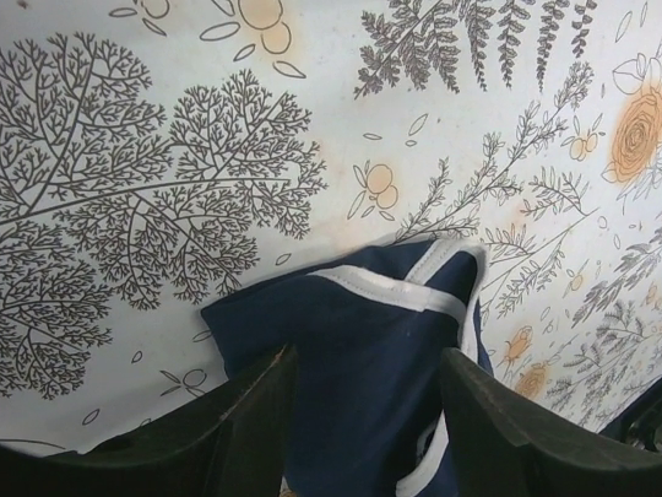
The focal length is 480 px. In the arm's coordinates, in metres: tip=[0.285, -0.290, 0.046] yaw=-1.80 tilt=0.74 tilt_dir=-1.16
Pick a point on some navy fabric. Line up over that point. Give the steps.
Navy fabric: at (369, 398)
Spot straight below the gripper: (337, 333)
Gap right in the picture ≈ 0.011 m
Gap up in the picture ≈ -0.030 m
Picture right, in the arm's axes = (cos(yaw), sin(yaw)) = (cos(-1.80), sin(-1.80)) = (-0.227, -0.974)
Picture up, in the arm's axes = (-sin(yaw), cos(yaw)) = (0.974, -0.227)
Move = gap right · picture right + gap up · picture up = 0.011 · (-0.227, -0.974) + (-0.030) · (0.974, -0.227) = (-0.032, -0.004) m
New position = tip + move = (0.285, -0.290) + (-0.032, -0.004) = (0.253, -0.294) m
Distance to move = √((-0.032)² + (-0.004)²) = 0.032 m
Lined up already (within 0.02 m)? 0.032 ≥ 0.02, so no
